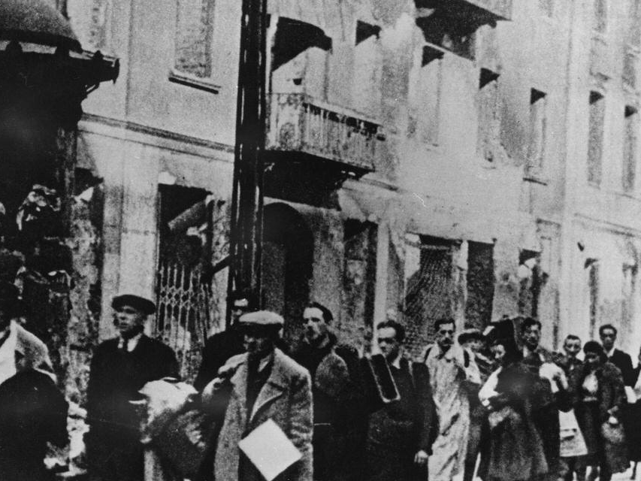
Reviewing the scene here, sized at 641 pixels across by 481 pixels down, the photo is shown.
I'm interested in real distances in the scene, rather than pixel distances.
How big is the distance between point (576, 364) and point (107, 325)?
16.1ft

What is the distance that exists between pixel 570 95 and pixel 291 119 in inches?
95.5

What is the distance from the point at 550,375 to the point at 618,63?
2.50 metres

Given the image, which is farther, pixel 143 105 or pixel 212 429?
pixel 143 105

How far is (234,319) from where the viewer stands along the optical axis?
393 inches

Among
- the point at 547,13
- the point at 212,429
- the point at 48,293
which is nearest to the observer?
the point at 212,429

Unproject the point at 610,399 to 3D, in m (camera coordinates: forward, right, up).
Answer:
(14.00, 2.50, -1.37)

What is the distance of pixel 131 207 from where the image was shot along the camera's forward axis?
10872 millimetres

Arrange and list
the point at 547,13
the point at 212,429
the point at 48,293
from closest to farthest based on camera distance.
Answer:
the point at 212,429 < the point at 48,293 < the point at 547,13

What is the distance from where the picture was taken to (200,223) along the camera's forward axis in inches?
425

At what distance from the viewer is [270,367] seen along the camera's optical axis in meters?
8.58

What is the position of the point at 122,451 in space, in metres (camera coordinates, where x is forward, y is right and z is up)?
(8.74, -1.06, -1.13)

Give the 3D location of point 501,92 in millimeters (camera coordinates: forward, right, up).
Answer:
(11973, 1325, 1086)

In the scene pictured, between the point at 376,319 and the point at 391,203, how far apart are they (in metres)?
0.83

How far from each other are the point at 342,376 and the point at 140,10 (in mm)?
3228

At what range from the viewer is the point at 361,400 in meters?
9.94

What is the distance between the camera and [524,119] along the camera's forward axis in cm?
1205

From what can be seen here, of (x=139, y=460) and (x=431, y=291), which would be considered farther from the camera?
(x=431, y=291)

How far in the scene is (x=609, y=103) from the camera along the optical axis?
1262 centimetres

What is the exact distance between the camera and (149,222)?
10890 mm

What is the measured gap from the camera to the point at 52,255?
34.3 ft

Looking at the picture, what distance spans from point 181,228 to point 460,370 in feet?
9.72
